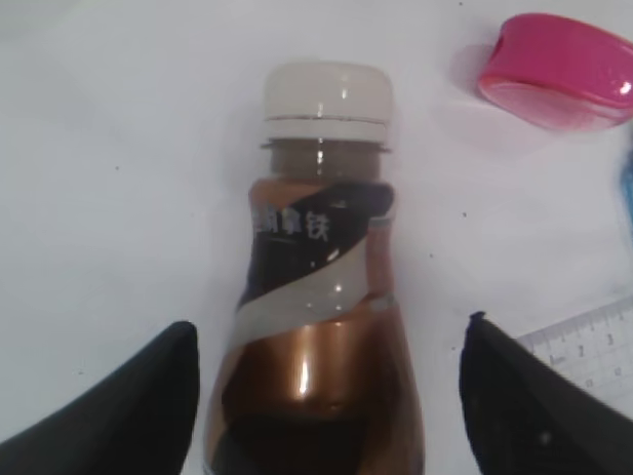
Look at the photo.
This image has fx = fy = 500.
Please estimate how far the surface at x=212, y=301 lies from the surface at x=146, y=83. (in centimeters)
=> 7
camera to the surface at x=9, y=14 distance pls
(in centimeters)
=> 14
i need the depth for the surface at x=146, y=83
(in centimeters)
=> 15
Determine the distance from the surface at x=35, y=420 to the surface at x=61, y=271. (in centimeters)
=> 5
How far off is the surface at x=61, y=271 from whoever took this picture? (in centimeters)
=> 16
